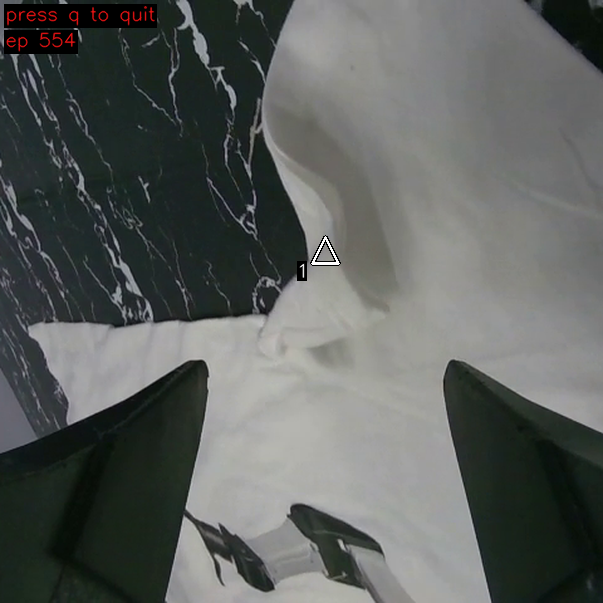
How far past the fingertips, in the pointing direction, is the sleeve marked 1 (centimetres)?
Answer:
Approx. 6.9 cm
